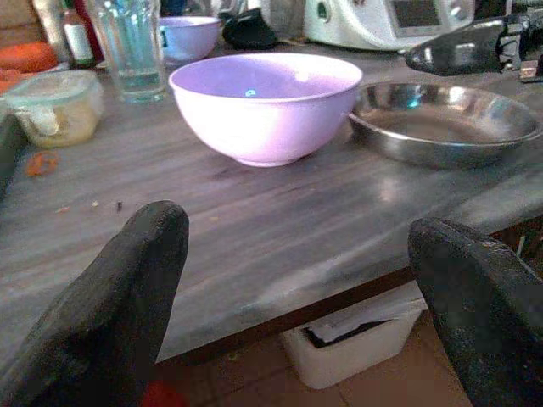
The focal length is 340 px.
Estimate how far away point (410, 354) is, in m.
0.912
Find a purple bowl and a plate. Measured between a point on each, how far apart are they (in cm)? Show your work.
Purple bowl: at (265, 102), depth ≈ 19.6 cm
Plate: at (441, 123), depth ≈ 30.9 cm
Gap in the image plane ≈ 15.7 cm
Depth gap = 30.9 - 19.6 = 11.3 cm
Straight-line distance = √(gap in the image plane² + depth gap²) = √(15.7² + 11.3²) = 19.3 cm
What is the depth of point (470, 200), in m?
0.218
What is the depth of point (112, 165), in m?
0.272
